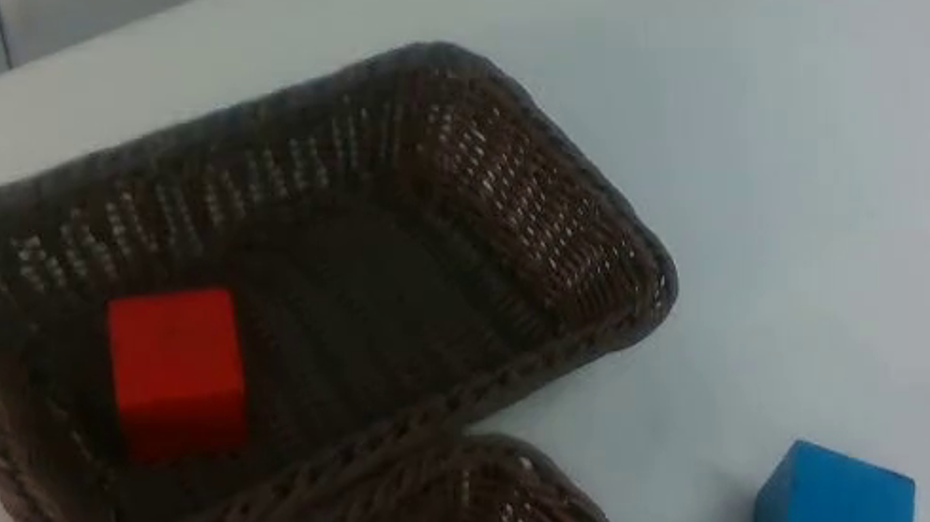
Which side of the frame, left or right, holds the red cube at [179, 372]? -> Left
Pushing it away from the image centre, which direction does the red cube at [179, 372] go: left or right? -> Left
